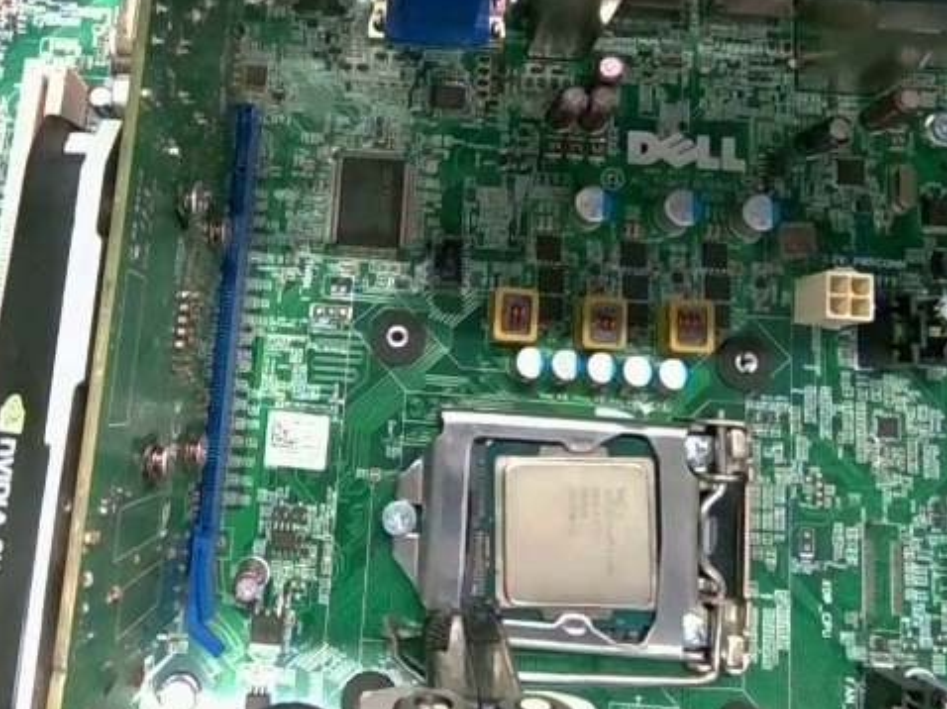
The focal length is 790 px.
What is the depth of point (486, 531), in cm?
16.1
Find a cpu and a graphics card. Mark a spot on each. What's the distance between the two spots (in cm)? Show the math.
Cpu: at (575, 529), depth ≈ 15.9 cm
Graphics card: at (54, 434), depth ≈ 9.7 cm
Difference across the image ≈ 8.7 cm
Depth difference = 15.9 - 9.7 = 6.2 cm
Total distance = sqrt(difference across the image^2 + depth difference^2) = sqrt(8.7^2 + 6.2^2) = 10.7 cm
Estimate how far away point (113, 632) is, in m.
0.110
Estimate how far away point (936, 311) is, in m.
0.161
